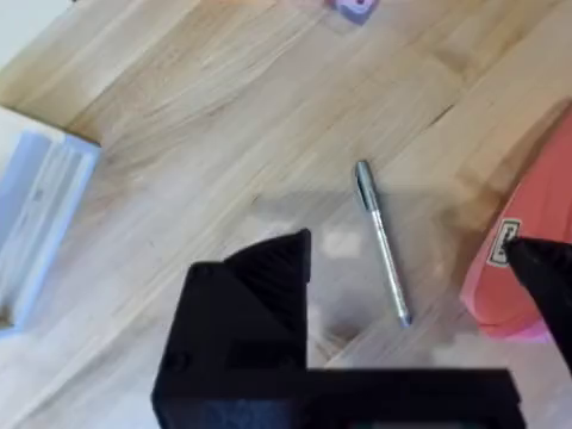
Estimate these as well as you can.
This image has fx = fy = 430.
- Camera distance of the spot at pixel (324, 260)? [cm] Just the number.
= 37.0
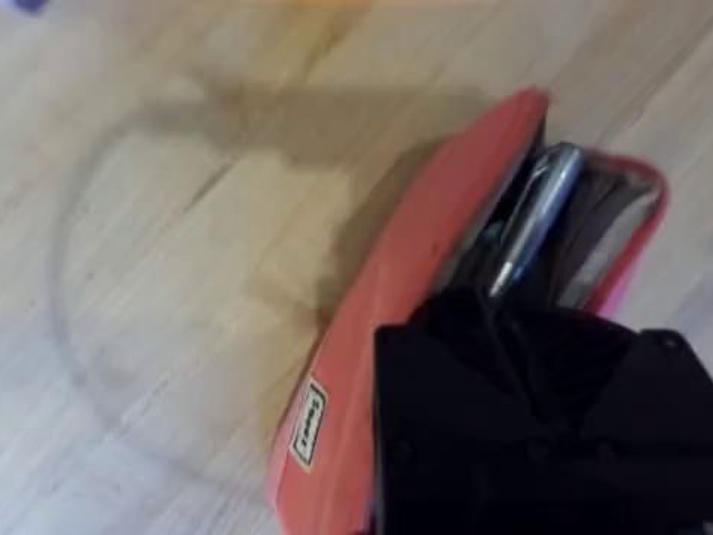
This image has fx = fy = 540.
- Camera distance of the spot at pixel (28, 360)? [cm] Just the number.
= 26.0
